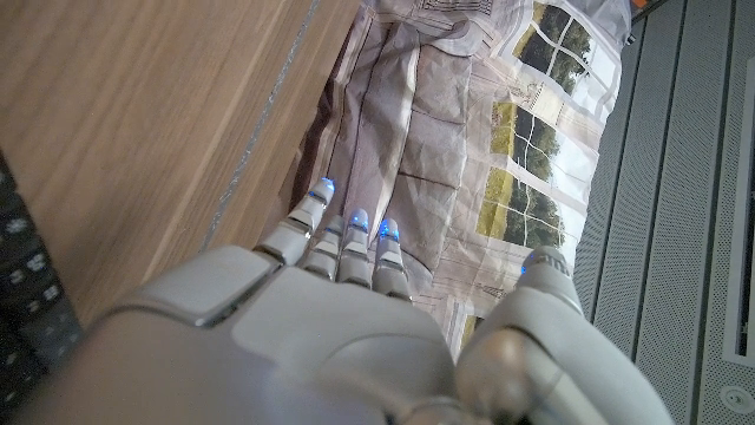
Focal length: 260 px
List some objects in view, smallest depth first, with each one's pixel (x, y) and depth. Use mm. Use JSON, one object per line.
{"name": "gray perforated metal panel", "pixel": [669, 340], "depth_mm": 1045}
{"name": "gray perforated metal panel", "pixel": [625, 265], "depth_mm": 1244}
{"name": "gray perforated metal panel", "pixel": [590, 249], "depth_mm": 1375}

